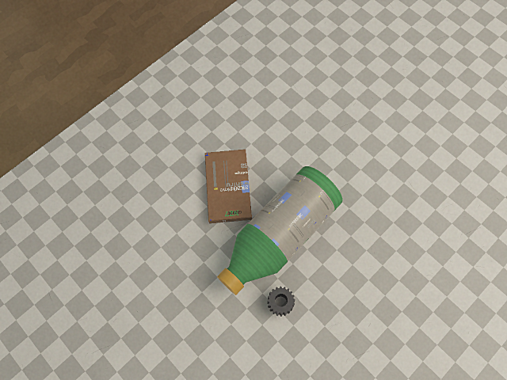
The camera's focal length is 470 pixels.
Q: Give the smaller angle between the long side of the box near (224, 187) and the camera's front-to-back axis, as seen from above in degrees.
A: 3°
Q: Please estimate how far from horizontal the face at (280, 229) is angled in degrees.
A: 10°
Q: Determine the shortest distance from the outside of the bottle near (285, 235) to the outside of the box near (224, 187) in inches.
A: 0.5 inches
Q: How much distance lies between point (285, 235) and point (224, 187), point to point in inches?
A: 4.6 inches
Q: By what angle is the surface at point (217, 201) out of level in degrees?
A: 0°
